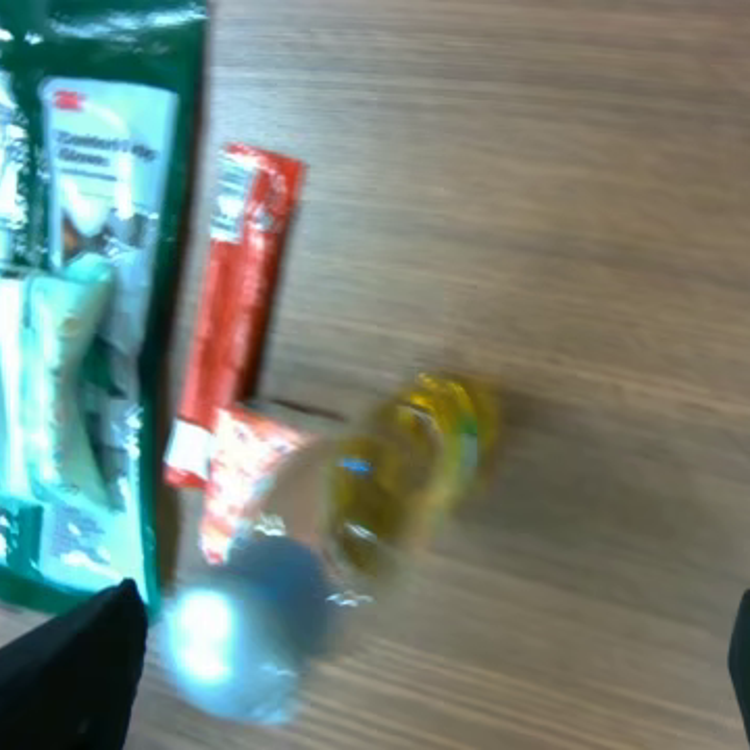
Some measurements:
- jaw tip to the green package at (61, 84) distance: 12 inches
